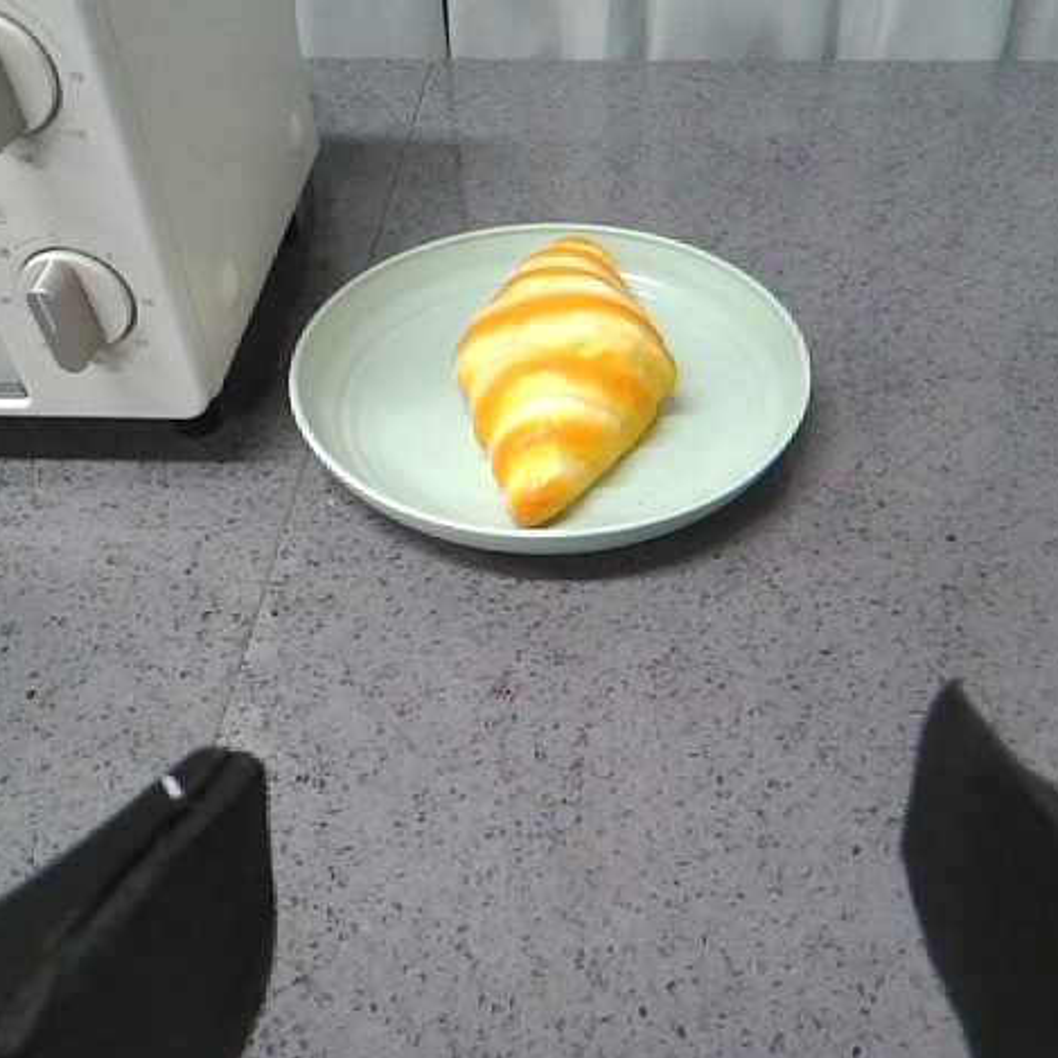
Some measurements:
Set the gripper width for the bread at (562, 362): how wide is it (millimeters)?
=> 75
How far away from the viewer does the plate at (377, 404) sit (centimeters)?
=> 43.9
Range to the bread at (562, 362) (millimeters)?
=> 393
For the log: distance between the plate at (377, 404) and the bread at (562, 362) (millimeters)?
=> 87
